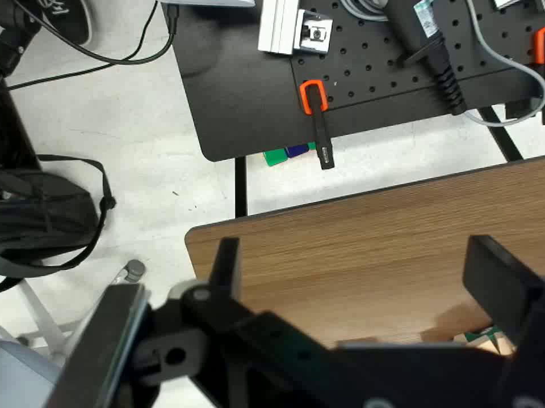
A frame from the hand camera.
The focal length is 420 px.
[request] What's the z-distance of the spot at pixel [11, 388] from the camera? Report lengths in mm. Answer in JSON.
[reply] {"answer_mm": 856}
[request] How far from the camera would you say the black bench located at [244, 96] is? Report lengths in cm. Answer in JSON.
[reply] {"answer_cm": 55}
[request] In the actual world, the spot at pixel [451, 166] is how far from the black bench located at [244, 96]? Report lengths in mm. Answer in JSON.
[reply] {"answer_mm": 955}
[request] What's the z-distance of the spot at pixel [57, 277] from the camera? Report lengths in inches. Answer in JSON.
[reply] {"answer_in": 63}
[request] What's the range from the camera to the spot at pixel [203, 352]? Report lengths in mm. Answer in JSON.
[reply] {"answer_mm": 114}
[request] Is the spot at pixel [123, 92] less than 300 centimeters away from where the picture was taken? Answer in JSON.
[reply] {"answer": true}
